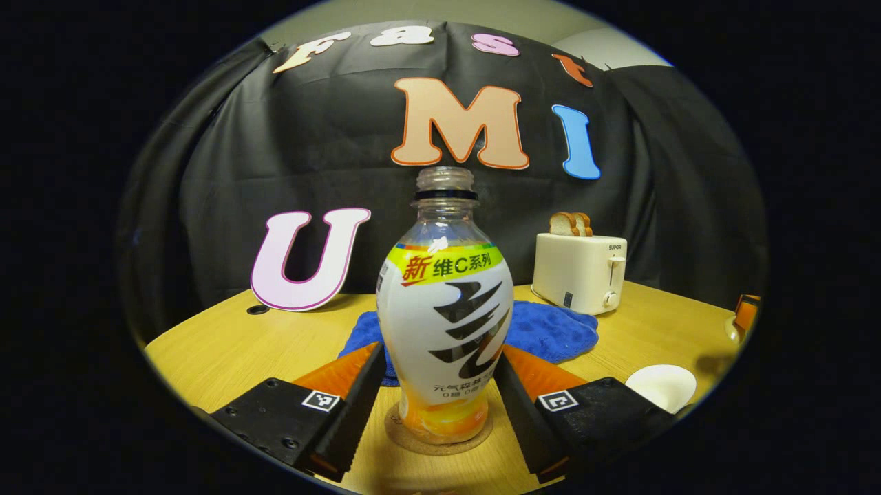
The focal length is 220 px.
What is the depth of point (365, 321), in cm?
30.6
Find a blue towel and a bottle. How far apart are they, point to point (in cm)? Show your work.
Blue towel: pixel (552, 332), depth ≈ 27.4 cm
Bottle: pixel (444, 287), depth ≈ 8.0 cm
Gap across the image ≈ 19.6 cm
Depth gap = 27.4 − 8.0 = 19.4 cm
Total distance = √(gap across the image² + depth gap²) = √(19.6² + 19.4²) = 27.6 cm
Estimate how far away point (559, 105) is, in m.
0.528
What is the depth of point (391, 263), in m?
0.090
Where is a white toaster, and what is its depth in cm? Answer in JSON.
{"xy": [579, 262], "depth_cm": 38.1}
